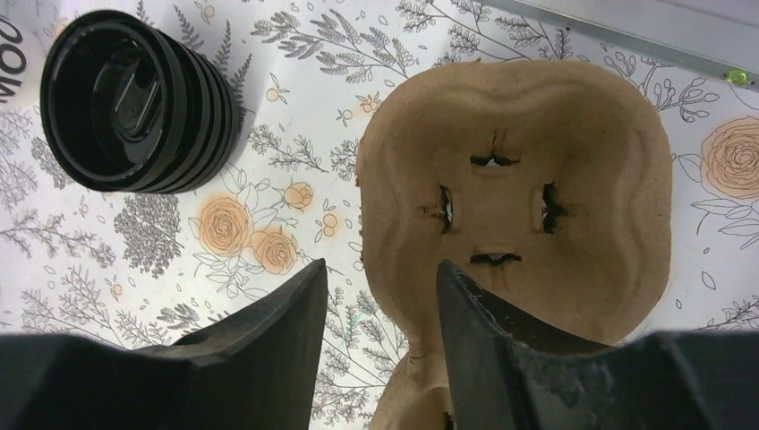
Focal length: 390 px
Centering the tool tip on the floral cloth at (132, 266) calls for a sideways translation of 17.7 centimetres left.
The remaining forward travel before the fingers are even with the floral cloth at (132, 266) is 6.7 centimetres.
